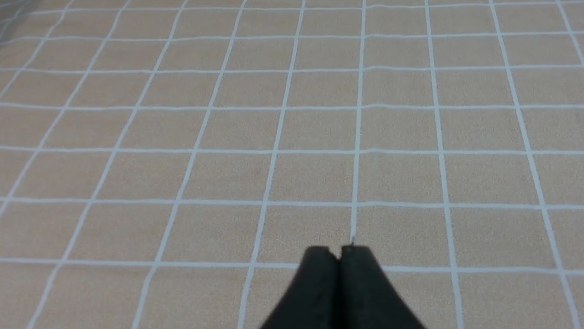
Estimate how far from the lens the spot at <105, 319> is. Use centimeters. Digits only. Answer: 32.0
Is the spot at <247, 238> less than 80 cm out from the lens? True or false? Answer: true
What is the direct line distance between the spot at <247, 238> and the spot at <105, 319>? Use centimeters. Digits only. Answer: 8.7
